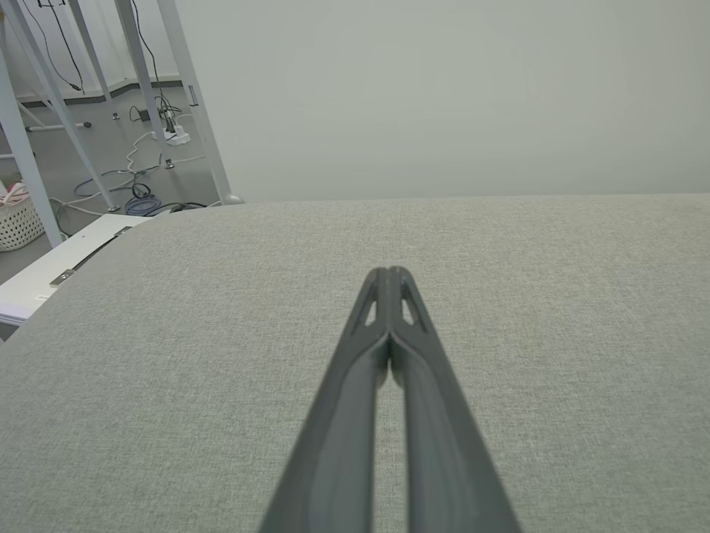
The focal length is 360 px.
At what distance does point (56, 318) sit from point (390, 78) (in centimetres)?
53.9

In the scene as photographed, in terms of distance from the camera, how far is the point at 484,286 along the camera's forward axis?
30.5cm

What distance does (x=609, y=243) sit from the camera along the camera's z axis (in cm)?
33.7

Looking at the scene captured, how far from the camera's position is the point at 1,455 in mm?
237

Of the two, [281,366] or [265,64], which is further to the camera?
[265,64]

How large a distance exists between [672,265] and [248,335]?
1.234 ft

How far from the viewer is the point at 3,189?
3.664 ft

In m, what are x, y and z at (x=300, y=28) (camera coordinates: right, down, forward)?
(-0.084, -0.366, 0.541)

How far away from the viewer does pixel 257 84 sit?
23.79 inches

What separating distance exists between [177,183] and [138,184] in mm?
156

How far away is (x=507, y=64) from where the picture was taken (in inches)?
21.09

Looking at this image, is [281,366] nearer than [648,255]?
Yes

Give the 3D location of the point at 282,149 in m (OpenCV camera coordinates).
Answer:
(-0.136, -0.220, 0.677)

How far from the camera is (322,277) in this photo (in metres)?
0.334

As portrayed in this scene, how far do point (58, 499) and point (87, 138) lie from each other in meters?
2.328

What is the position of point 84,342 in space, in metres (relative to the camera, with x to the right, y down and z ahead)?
(-0.226, 0.063, 0.309)

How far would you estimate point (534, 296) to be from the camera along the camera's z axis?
0.953 ft

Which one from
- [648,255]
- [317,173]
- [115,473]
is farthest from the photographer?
[317,173]

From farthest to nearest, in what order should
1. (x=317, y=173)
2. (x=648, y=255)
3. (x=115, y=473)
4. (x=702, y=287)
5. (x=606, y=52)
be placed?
(x=317, y=173)
(x=606, y=52)
(x=648, y=255)
(x=702, y=287)
(x=115, y=473)

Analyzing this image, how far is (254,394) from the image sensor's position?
25.0 centimetres

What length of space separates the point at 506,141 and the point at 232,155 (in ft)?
1.672

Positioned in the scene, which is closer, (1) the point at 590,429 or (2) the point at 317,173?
(1) the point at 590,429

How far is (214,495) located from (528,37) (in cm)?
65.5
